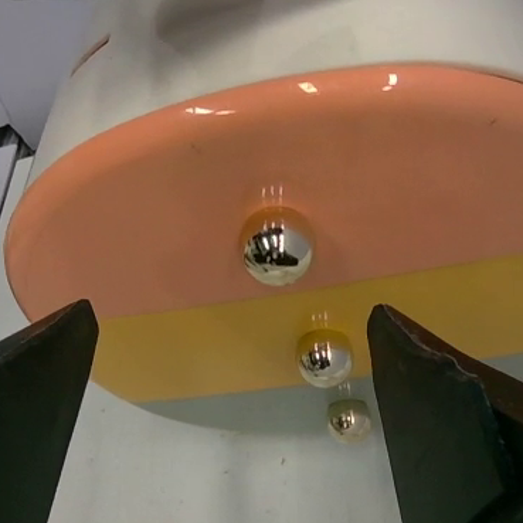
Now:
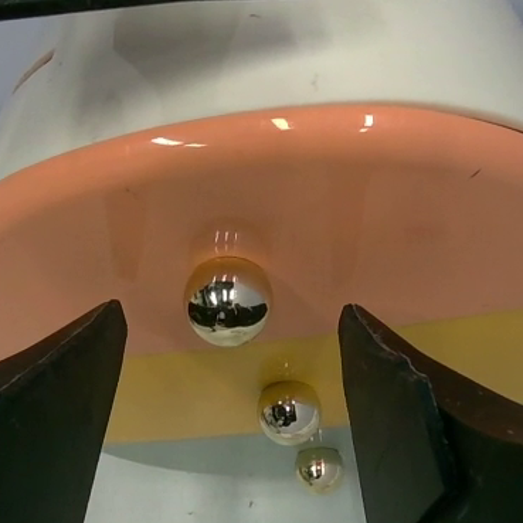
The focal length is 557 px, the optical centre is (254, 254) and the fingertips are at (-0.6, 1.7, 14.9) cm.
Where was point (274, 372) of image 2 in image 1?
[311, 317]
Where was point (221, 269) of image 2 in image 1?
[270, 218]
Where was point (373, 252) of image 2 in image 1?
[402, 199]
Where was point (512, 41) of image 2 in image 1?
[520, 9]
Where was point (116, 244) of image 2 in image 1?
[180, 198]
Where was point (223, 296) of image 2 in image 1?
[273, 241]
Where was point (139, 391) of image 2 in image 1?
[190, 341]
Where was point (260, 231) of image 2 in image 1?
[304, 183]
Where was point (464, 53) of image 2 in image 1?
[477, 20]
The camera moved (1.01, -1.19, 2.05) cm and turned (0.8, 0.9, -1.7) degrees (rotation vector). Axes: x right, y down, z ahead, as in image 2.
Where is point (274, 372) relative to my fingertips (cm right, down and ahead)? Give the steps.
In image 1: (311, 317)
Lens distortion: small
Corrected for the turn = (311, 317) rotated by (-0.8, -0.9, 1.7) degrees = (300, 326)
Parallax in y = 326 − 372 = -46 px
Pixels from centre = 326 − 254 = 72 px
Depth = (focal length × move down − pixels from centre × move ahead) ÷ parallax = (557 × (-1.19) − 72 × 2.05) ÷ (-46) = (-662.83 − 147.6) ÷ (-46) = -810.43 ÷ (-46) = 17.6 cm
Right of the camera = (x − centre x) × depth ÷ focal length = (274 − 254) × 17.6 ÷ 557 = 0.6 cm
Down from the camera = (y − centre y) × depth ÷ focal length = (372 − 254) × 17.6 ÷ 557 = 3.7 cm
From the fingertips = (right, down, depth) − fingertips = (0.6, 3.7, 17.6) − (-0.6, 1.7, 14.9) = (1.2, 2.0, 2.7) cm
Between the fingers? no
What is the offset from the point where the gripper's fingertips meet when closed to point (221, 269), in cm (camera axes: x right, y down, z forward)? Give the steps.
In image 1: (270, 218)
Lens distortion: small
Corrected for the turn = (270, 218) rotated by (-0.8, -0.9, 1.7) degrees = (262, 226)
Parallax in y = 226 − 269 = -43 px
Pixels from centre = 226 − 254 = -28 px
Depth = (focal length × move down − pixels from centre × move ahead) ÷ parallax = (557 × (-1.19) − (-28) × 2.05) ÷ (-43) = (-662.83 − (-57.4)) ÷ (-43) = -605.43 ÷ (-43) = 14.1 cm
Right of the camera = (x − centre x) × depth ÷ focal length = (221 − 254) × 14.1 ÷ 557 = -0.8 cm
Down from the camera = (y − centre y) × depth ÷ focal length = (269 − 254) × 14.1 ÷ 557 = 0.4 cm
From the fingertips = (right, down, depth) − fingertips = (-0.8, 0.4, 14.1) − (-0.6, 1.7, 14.9) = (-0.2, -1.3, -0.8) cm
Between the fingers? maybe
